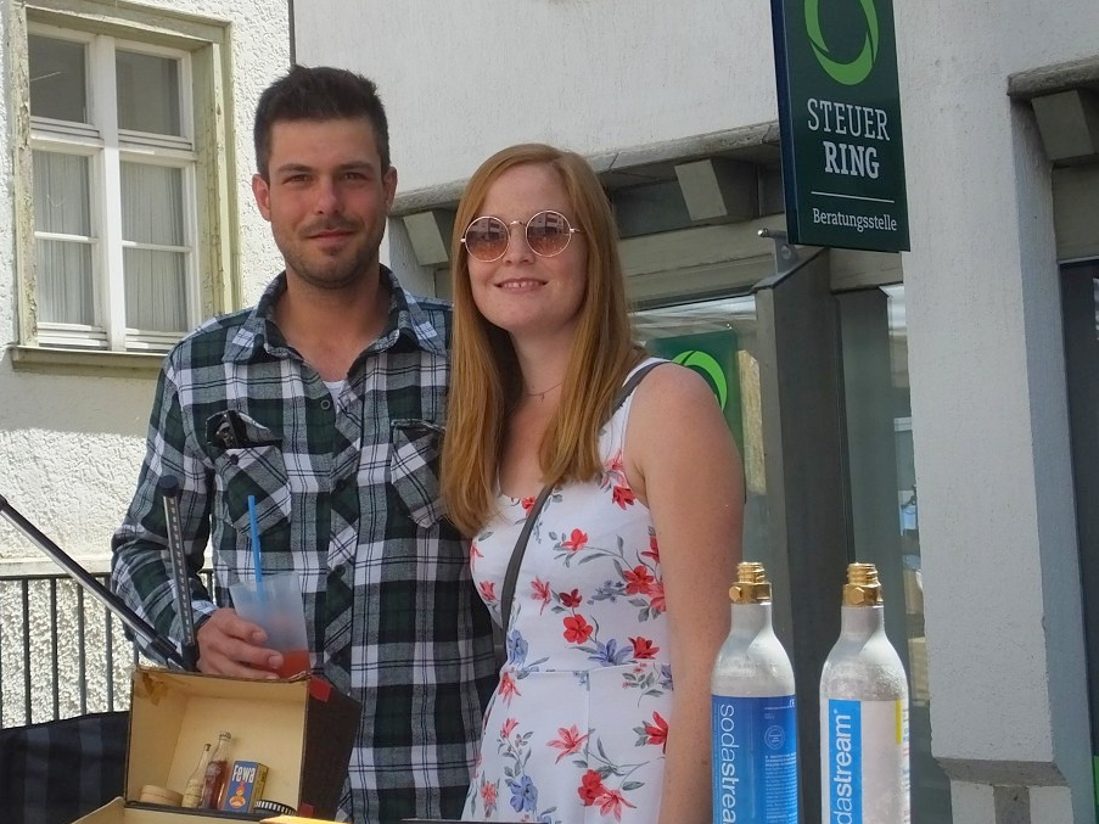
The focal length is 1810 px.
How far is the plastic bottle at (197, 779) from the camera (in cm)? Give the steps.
Edge pixels: (204, 744), (190, 808)
Real size ≈ 8.2 cm
Apparent size = sqrt((204 - 190)^2 + (808 - 744)^2) = 66 px
Distance from the camera = focal length * real size / apparent size = 1810 * 8.2 / 66 = 224.9 cm
